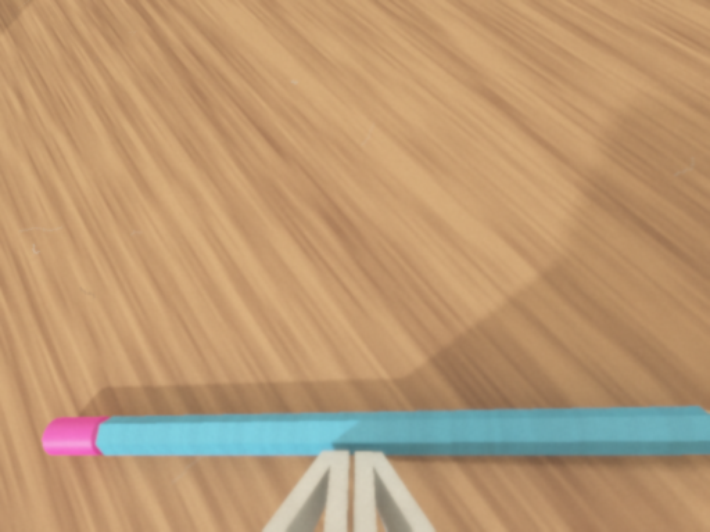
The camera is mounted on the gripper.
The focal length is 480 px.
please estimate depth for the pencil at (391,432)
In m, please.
~0.080 m
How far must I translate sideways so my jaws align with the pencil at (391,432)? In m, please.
0.007 m right
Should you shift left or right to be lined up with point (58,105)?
Left
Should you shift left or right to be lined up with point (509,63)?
Right
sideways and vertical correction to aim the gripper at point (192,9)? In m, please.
0.051 m left and 0.090 m up
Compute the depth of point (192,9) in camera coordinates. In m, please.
~0.149 m
